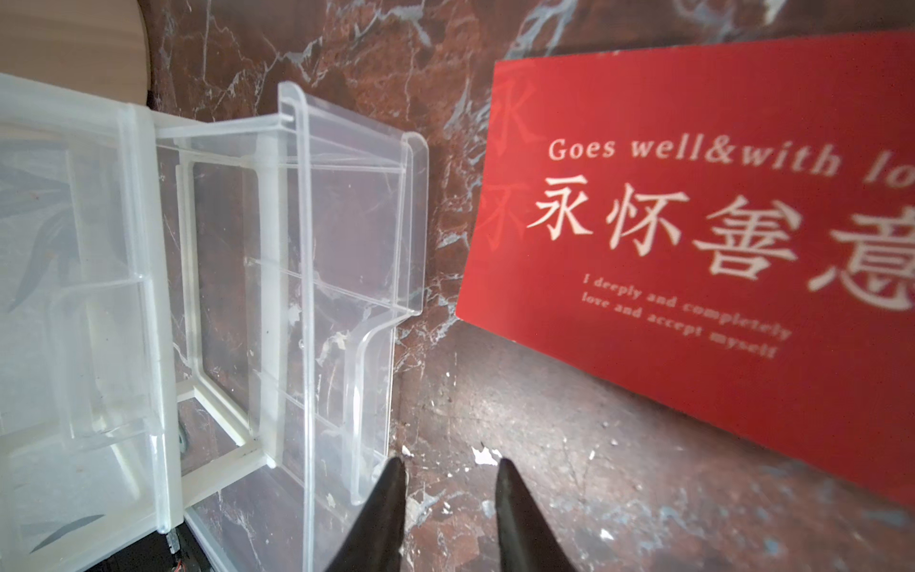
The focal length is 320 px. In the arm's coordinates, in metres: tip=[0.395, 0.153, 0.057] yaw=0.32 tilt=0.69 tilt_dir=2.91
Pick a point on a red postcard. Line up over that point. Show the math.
Red postcard: at (693, 224)
Where the gripper would land: (516, 404)
Offset right in the picture ~ 0.054 m
Offset up in the picture ~ 0.067 m
Picture right, in the arm's axes = (cos(yaw), sin(yaw)) = (cos(0.32), sin(0.32)) = (0.949, 0.315)
Picture up, in the arm's axes = (-sin(yaw), cos(yaw)) = (-0.315, 0.949)
Move = offset right * picture right + offset up * picture up = 0.054 * (0.949, 0.315) + 0.067 * (-0.315, 0.949) = (0.030, 0.081) m
Goal = tip + move = (0.395, 0.153) + (0.030, 0.081) = (0.425, 0.234) m
Distance to move = sqrt(0.030**2 + 0.081**2) = 0.086 m
Lined up already (within 0.02 m)? 0.086 >= 0.02, so no
